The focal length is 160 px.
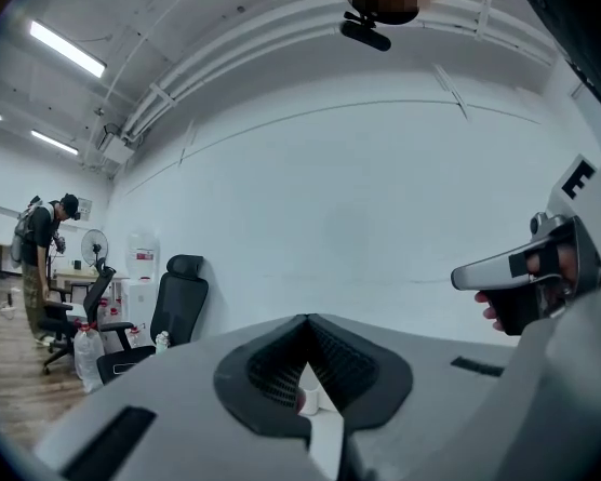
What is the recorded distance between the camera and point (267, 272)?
0.889 meters

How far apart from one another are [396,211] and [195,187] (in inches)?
59.79

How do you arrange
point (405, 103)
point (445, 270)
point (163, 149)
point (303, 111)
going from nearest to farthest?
1. point (445, 270)
2. point (405, 103)
3. point (303, 111)
4. point (163, 149)

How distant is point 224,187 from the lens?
110.9cm

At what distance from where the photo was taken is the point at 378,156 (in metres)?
0.761

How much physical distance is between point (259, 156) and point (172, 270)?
1.052m

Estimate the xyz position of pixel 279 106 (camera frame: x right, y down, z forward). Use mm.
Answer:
(-170, -1061, 1063)

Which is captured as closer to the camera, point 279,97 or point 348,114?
point 348,114

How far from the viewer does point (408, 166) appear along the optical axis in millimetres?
703

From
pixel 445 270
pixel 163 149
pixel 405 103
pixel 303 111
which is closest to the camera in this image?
pixel 445 270

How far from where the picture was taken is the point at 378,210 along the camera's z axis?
73.3 centimetres

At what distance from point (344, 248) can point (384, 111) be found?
886 millimetres

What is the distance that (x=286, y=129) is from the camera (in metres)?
0.996

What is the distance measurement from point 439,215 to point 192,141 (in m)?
2.209

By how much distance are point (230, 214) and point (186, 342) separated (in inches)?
33.68

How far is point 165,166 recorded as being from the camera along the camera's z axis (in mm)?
1554

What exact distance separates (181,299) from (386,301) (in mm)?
1214

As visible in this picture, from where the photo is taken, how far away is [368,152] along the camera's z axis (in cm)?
78.5

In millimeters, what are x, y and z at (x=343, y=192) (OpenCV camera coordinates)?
(220, -245, 805)

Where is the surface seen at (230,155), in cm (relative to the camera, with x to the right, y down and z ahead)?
(-55.6, -67.6, 114.7)

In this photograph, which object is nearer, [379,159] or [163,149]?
[379,159]

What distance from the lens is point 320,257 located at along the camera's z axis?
0.801 metres

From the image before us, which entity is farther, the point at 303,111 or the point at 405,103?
the point at 303,111
